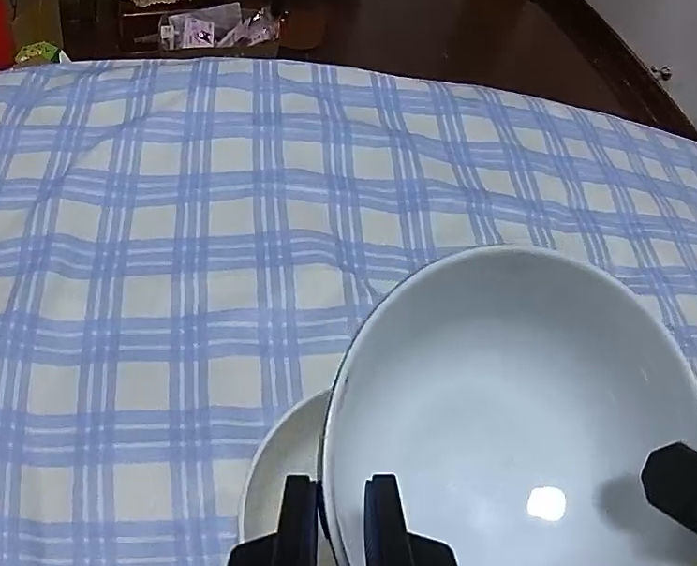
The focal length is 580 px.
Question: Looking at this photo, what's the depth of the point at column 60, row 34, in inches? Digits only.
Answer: 42.0

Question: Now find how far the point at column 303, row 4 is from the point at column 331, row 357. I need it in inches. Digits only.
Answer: 53.1

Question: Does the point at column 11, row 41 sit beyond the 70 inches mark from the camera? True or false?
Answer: false

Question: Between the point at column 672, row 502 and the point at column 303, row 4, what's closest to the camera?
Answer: point at column 672, row 502

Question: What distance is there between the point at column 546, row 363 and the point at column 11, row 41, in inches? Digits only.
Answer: 42.2

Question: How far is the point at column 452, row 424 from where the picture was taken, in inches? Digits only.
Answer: 6.1

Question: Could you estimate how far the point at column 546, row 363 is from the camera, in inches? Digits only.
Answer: 6.2

